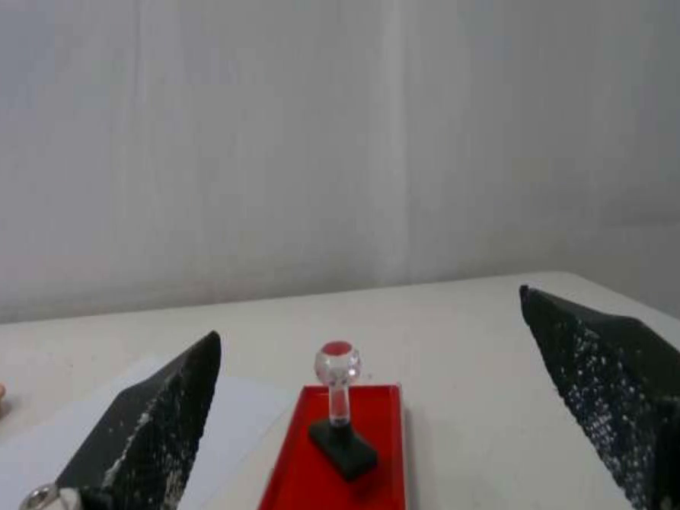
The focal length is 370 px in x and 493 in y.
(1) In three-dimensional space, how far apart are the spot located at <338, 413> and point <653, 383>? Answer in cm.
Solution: 19.6
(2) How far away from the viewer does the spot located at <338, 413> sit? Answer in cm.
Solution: 24.6
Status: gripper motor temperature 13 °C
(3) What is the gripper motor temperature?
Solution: The gripper motor temperature is 13 °C.
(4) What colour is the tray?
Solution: The tray is red.
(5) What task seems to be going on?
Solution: The gripper seems to be picking up or placing an object with a clear handle at a tray.
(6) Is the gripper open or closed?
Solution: It's open.
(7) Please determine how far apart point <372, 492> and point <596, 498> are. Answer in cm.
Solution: 14.2
